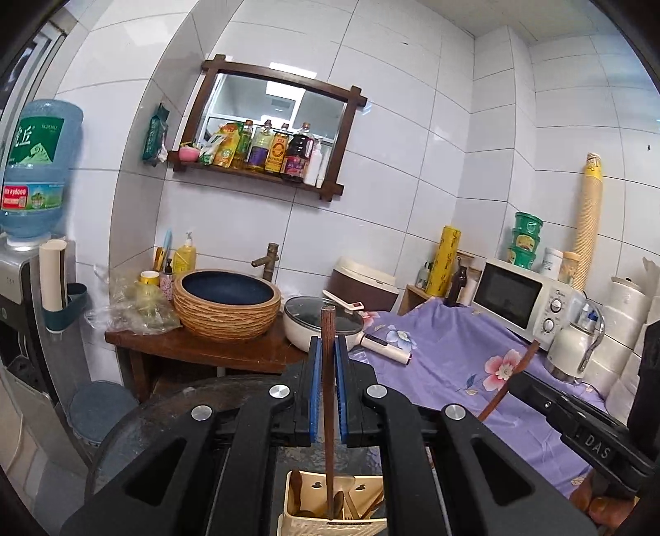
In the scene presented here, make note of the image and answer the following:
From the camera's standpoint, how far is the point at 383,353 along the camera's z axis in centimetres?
80.8

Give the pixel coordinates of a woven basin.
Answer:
(226, 305)

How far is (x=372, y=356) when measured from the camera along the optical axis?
0.83 metres

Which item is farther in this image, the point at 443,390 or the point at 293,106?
the point at 293,106

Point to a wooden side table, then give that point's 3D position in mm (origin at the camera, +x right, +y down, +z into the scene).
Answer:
[185,346], at (-435, 209, 656)

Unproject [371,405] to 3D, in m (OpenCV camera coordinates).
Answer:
(0.014, 0.042, 0.076)

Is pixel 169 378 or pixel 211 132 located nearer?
pixel 169 378

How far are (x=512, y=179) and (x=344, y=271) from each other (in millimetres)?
962

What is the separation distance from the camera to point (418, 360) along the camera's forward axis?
0.81 metres

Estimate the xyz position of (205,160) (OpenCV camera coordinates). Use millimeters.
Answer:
(-481, -454, 824)

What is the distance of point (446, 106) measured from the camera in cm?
112.1

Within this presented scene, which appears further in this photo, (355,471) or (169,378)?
(169,378)

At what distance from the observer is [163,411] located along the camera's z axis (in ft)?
1.32

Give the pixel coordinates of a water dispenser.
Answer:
(32,173)

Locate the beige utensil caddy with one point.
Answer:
(305, 522)

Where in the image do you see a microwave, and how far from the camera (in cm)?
(520, 301), 77.8 cm

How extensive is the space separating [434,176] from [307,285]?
0.90 metres

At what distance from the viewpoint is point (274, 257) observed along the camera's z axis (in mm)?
1027

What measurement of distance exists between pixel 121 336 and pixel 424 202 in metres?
1.46

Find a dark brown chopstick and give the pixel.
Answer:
(327, 326)

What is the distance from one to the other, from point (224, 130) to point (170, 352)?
2.755ft

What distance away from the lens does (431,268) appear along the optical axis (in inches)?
50.32

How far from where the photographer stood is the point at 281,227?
1.08 m
